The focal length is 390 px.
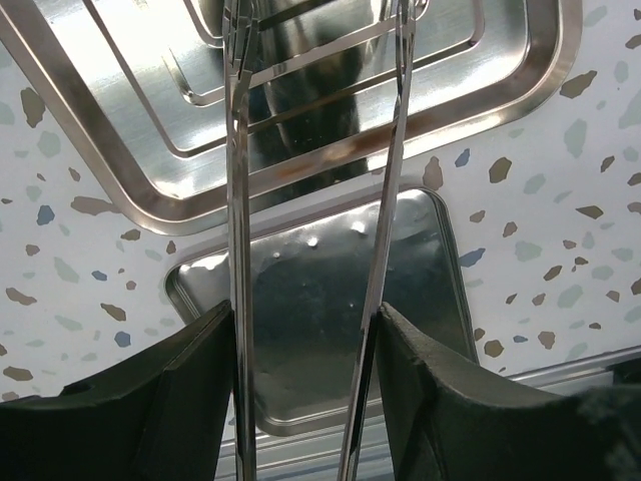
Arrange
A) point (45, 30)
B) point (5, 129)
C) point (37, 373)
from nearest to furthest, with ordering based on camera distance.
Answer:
point (45, 30) → point (5, 129) → point (37, 373)

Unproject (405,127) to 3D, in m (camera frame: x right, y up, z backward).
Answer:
(0.042, 0.063, -0.212)

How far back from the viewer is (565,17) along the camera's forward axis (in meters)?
0.18

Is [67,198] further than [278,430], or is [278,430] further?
[278,430]

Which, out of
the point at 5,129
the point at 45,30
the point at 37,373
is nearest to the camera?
the point at 45,30

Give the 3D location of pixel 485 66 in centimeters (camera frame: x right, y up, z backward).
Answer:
(8.2, 9.2, -20.1)

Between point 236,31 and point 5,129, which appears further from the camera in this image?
point 5,129

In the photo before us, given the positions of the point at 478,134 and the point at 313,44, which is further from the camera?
the point at 478,134

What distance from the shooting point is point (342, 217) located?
0.24 metres

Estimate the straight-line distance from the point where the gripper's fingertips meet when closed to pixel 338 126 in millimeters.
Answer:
111

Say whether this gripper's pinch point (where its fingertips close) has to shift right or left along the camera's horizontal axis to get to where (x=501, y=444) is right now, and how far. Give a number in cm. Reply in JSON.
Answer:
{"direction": "right", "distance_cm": 3.0}

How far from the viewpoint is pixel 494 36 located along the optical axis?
194 millimetres

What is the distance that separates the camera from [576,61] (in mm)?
201

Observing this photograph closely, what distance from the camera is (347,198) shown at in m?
0.23

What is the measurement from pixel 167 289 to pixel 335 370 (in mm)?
140

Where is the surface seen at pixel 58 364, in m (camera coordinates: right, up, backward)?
(-0.208, -0.093, -0.298)

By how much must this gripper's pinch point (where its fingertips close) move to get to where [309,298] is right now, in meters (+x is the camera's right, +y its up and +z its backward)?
(-0.004, -0.013, -0.122)

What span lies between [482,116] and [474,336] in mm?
165

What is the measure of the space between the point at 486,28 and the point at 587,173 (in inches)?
4.25

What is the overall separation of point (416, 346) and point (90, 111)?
0.20 metres

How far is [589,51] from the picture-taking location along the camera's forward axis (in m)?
0.20

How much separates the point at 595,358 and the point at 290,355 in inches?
9.51

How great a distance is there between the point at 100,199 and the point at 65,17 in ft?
0.31

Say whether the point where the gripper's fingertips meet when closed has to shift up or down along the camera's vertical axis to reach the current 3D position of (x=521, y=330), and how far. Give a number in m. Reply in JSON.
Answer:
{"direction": "down", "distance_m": 0.040}

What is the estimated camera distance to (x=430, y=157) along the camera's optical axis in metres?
0.23

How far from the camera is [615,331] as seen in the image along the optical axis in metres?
0.29

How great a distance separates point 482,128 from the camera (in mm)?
207
